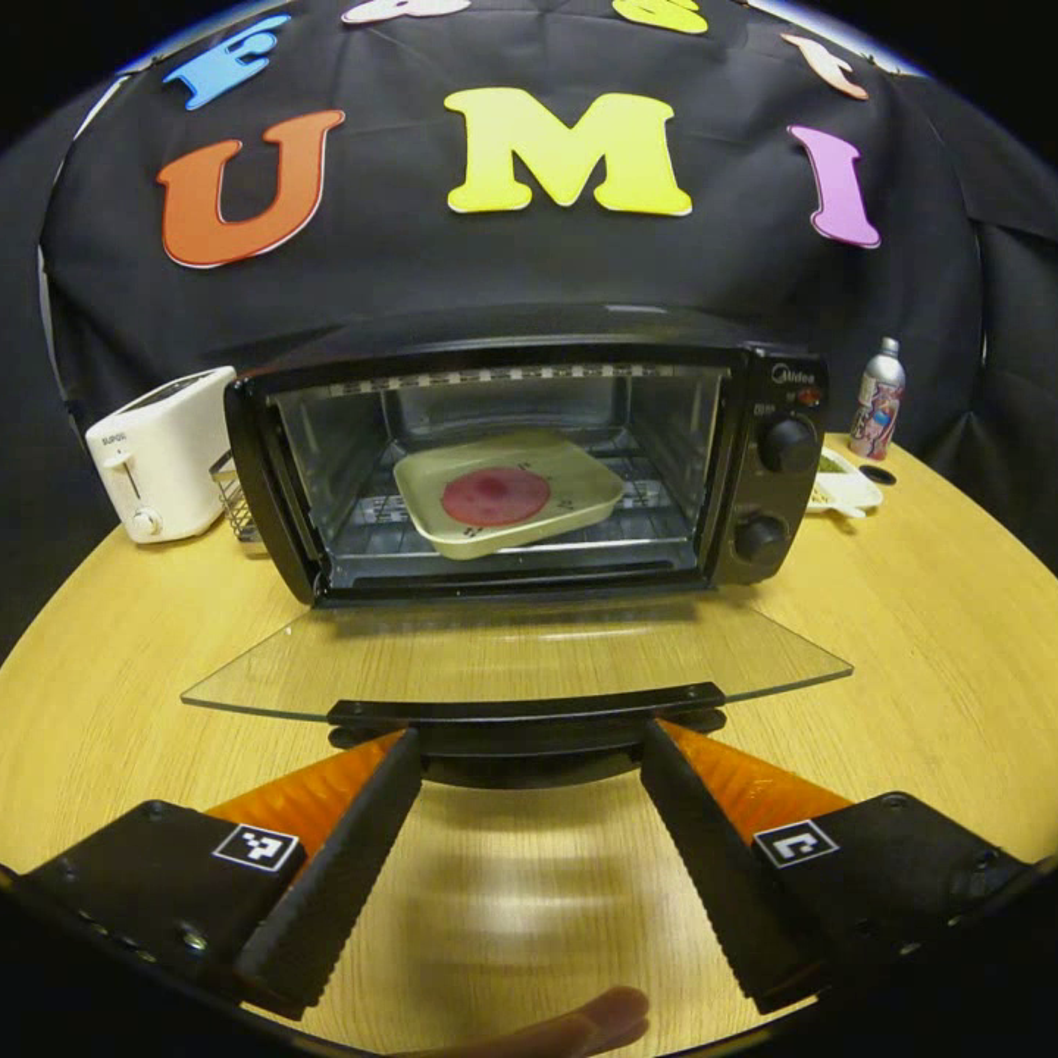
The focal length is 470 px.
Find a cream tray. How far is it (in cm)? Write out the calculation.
Pixel: (575, 473)
Edge pixels: (409, 513), (608, 467)
Size in the image = √((608 - 409)² + (513 - 467)²) = 204 px
True size ≈ 13.9 cm
Depth = focal length × true size / size in the image = 470 × 13.9 / 204 = 32.0 cm
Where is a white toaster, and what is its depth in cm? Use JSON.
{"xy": [165, 456], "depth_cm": 32.2}
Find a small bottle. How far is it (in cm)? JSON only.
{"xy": [876, 397], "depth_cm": 42.4}
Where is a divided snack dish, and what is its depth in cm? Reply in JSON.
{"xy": [844, 492], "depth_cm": 37.7}
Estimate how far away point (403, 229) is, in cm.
44.1
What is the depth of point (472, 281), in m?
0.49
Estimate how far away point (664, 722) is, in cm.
14.0
